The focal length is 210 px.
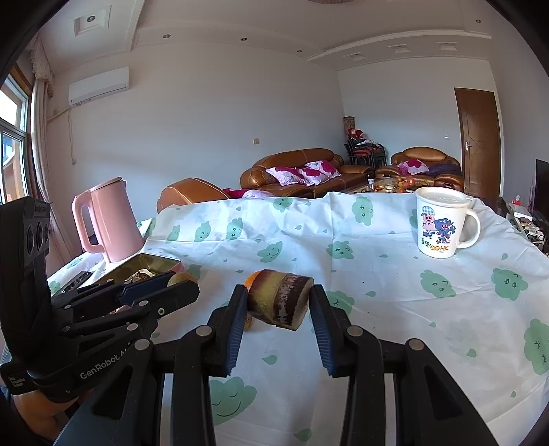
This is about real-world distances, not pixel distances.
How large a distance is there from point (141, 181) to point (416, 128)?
4607 millimetres

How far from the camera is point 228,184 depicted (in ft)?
9.186

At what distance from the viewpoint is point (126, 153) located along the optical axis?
1.833 m

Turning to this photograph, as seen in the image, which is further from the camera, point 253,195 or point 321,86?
point 321,86

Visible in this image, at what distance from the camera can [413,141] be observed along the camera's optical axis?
3171mm

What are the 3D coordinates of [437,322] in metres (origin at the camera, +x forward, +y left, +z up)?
(0.164, -0.173, -0.092)

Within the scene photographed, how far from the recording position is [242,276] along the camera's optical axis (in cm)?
32.0

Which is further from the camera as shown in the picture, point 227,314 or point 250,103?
point 250,103

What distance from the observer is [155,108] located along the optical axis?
6.219 feet

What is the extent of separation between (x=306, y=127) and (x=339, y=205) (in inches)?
143.44

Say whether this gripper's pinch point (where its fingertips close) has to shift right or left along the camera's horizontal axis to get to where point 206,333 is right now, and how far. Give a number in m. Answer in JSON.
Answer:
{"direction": "left", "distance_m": 0.029}

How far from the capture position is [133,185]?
1980mm

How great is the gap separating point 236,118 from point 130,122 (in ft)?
4.859

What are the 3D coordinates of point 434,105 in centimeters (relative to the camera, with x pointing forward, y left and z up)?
(250.9, -291.9, 243.6)

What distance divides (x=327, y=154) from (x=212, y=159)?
2.033 m

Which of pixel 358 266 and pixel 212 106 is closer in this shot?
pixel 358 266

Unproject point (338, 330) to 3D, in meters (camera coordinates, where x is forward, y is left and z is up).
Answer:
(0.076, -0.024, -0.038)

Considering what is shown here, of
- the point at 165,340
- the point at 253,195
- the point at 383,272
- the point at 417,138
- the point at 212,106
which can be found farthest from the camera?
the point at 417,138

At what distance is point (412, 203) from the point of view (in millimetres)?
368

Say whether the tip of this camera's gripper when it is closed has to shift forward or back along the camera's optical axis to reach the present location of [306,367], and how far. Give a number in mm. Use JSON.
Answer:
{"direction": "forward", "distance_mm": 32}

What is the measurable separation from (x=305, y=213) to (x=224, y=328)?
0.371 metres

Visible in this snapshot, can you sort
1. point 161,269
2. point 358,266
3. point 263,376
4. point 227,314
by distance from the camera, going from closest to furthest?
1. point 227,314
2. point 263,376
3. point 358,266
4. point 161,269

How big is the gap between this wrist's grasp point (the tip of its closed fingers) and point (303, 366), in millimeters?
89

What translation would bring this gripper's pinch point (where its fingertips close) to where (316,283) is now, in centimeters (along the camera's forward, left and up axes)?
(13.6, -5.0, -2.4)

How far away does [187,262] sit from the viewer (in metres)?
0.387

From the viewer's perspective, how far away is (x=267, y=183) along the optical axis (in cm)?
263.8

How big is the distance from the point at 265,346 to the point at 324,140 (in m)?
4.251
